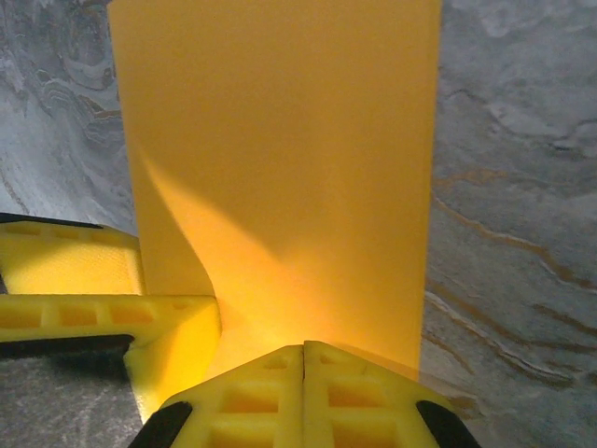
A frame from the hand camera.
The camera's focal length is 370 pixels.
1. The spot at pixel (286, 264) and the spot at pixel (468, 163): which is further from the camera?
The spot at pixel (286, 264).
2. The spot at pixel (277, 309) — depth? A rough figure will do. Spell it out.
One hundred seven millimetres.
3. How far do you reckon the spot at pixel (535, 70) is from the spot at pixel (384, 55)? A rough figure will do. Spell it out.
Twenty-eight millimetres.
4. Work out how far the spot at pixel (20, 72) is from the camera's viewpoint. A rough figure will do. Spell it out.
Two hundred millimetres.
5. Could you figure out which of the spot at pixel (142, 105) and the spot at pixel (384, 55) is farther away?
The spot at pixel (142, 105).
